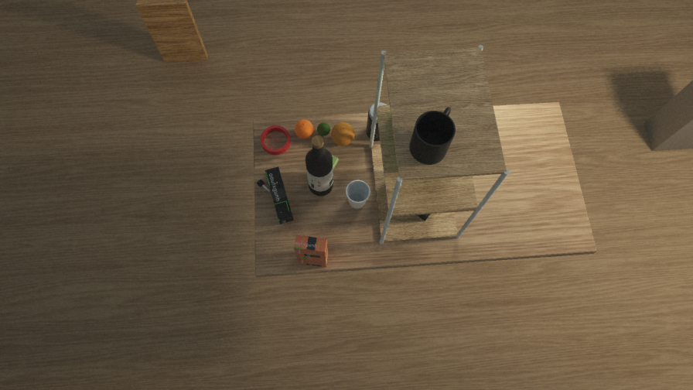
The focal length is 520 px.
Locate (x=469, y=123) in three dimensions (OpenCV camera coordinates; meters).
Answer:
(0.272, -0.158, 1.155)

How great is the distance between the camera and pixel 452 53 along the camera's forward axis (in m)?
1.22

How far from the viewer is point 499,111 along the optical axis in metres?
1.73

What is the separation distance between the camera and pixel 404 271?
2494 mm

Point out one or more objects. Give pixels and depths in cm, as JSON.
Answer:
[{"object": "box", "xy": [279, 195], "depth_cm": 156.9}, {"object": "cup", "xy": [357, 193], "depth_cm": 161.2}, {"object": "mug", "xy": [432, 134], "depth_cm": 113.9}]

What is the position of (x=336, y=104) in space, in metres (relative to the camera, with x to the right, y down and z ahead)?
(-0.056, -0.485, 2.813)

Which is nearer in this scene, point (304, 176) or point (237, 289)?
point (304, 176)

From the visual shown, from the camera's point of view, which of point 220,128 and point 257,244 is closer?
point 257,244

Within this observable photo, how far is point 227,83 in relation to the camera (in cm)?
285.0

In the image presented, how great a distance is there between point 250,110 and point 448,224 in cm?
156.4

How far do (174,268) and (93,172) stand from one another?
0.68 m

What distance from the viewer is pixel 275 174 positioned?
5.226 feet

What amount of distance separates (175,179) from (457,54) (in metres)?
1.83

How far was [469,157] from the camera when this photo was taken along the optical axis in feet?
3.69

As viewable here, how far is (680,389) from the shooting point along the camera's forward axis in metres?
2.33

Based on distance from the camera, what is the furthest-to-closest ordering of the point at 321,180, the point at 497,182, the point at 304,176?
the point at 304,176, the point at 321,180, the point at 497,182

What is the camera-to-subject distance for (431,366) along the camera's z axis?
234.3cm

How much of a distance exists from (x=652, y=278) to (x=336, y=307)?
1.52 m
